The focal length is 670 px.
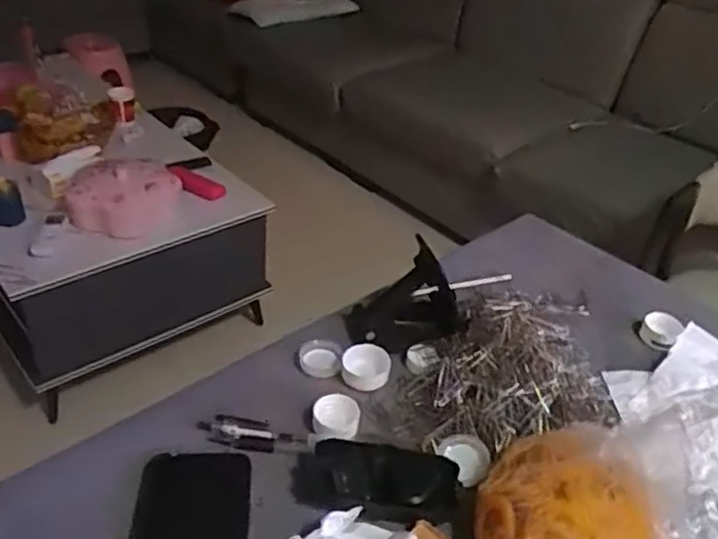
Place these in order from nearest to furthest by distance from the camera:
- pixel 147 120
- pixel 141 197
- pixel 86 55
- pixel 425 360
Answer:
pixel 425 360
pixel 141 197
pixel 147 120
pixel 86 55

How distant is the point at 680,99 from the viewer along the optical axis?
6.549ft

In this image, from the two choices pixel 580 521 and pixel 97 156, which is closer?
pixel 580 521

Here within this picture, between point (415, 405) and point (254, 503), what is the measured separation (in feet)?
0.554

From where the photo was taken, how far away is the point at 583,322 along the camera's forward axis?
740 mm

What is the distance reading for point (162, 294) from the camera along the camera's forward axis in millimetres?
1368

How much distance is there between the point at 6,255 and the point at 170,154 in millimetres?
531

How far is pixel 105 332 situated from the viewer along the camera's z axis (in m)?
1.385

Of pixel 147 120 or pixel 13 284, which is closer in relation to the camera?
pixel 13 284

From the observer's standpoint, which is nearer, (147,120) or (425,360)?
(425,360)

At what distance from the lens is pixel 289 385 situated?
60.7 centimetres

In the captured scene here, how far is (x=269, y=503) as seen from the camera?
50.2 cm

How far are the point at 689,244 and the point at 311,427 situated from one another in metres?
1.311

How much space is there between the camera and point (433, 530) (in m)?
0.480

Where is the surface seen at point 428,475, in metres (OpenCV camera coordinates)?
(0.053, 0.156, 0.509)

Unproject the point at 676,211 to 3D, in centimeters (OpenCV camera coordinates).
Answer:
(56.2, -10.3, 120.5)

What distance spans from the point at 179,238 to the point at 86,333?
0.893ft

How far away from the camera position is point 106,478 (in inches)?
19.80

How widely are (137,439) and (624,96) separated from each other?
1983mm

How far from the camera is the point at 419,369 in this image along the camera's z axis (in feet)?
2.064

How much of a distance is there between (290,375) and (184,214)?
89.7 cm

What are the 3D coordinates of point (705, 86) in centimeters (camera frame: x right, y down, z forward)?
(99.9, -52.9, 196.7)

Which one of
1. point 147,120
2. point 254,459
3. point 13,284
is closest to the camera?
point 254,459
